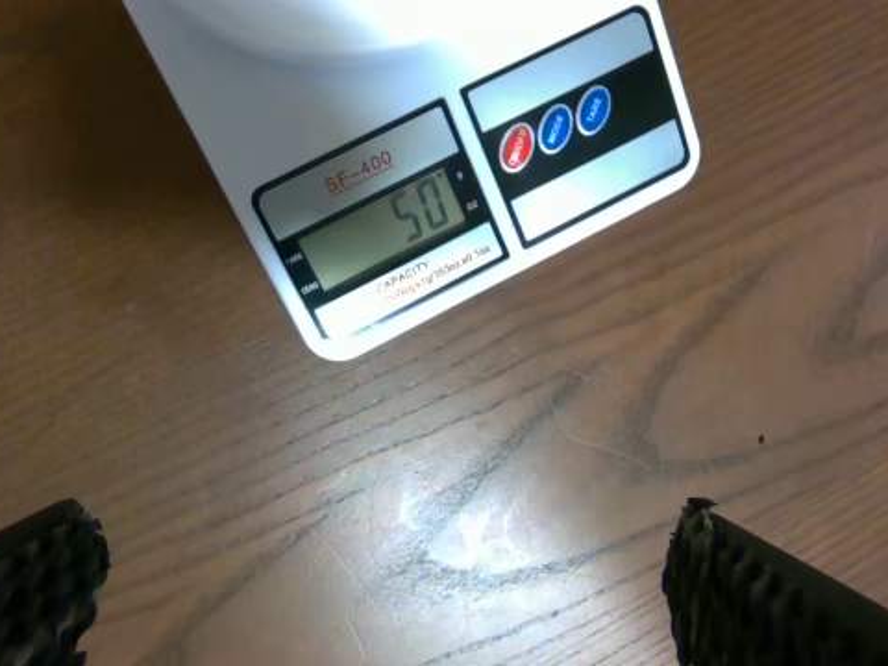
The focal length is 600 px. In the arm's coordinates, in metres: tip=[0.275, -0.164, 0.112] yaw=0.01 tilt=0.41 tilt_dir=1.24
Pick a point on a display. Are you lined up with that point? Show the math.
Display: pixel (415, 215)
Where the gripper would land: (341, 404)
Gap right in the picture ~ 0.022 m
Gap up in the picture ~ 0.064 m
Picture right, in the arm's axes = (cos(yaw), sin(yaw)) = (cos(0.01), sin(0.01)) = (1.000, 0.010)
Picture up, in the arm's axes = (-sin(yaw), cos(yaw)) = (-0.010, 1.000)
Move = gap right * picture right + gap up * picture up = 0.022 * (1.000, 0.010) + 0.064 * (-0.010, 1.000) = (0.021, 0.064) m
Goal = tip + move = (0.275, -0.164) + (0.021, 0.064) = (0.296, -0.100) m
Length of the move = sqrt(0.021**2 + 0.064**2) = 0.067 m
Lined up (within 0.02 m)? 0.067 >= 0.02, so no
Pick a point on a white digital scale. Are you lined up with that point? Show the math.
White digital scale: pixel (435, 135)
Where the gripper would land: (341, 404)
Gap right in the picture ~ 0.027 m
Gap up in the picture ~ 0.089 m
Picture right, in the arm's axes = (cos(yaw), sin(yaw)) = (cos(0.01), sin(0.01)) = (1.000, 0.010)
Picture up, in the arm's axes = (-sin(yaw), cos(yaw)) = (-0.010, 1.000)
Move = gap right * picture right + gap up * picture up = 0.027 * (1.000, 0.010) + 0.089 * (-0.010, 1.000) = (0.026, 0.089) m
Goal = tip + move = (0.275, -0.164) + (0.026, 0.089) = (0.301, -0.075) m
Length of the move = sqrt(0.026**2 + 0.089**2) = 0.093 m
Lined up (within 0.02 m)? 0.093 >= 0.02, so no
